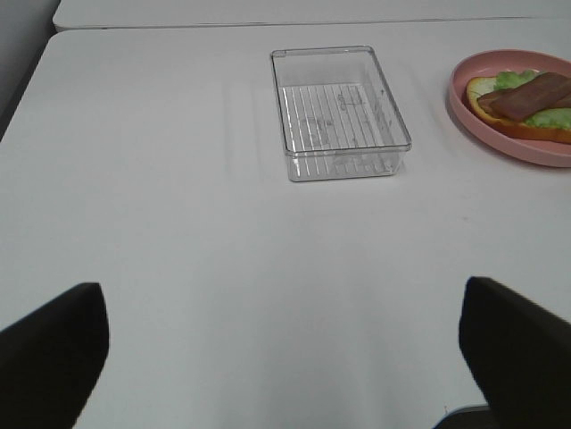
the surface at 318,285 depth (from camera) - 40.2 cm
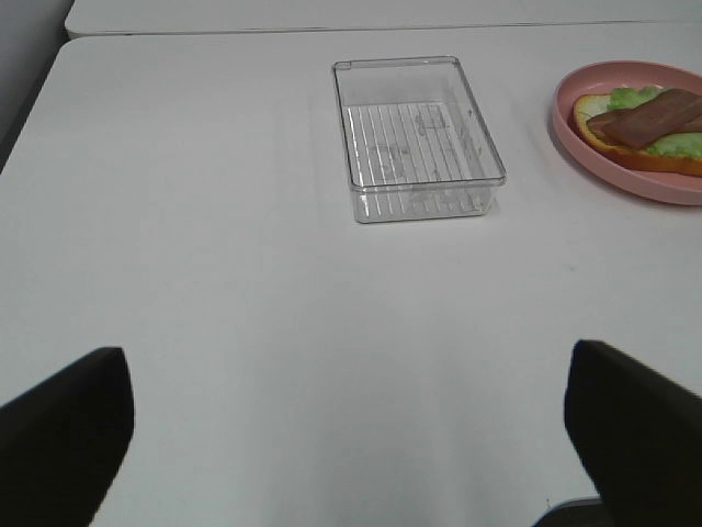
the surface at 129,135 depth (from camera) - 55.6 cm
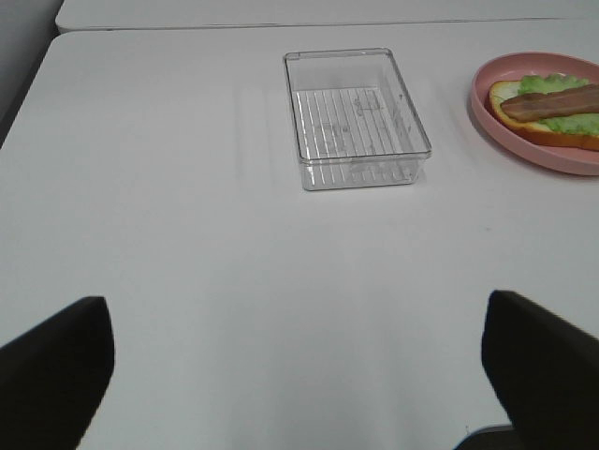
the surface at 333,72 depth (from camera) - 58.5 cm
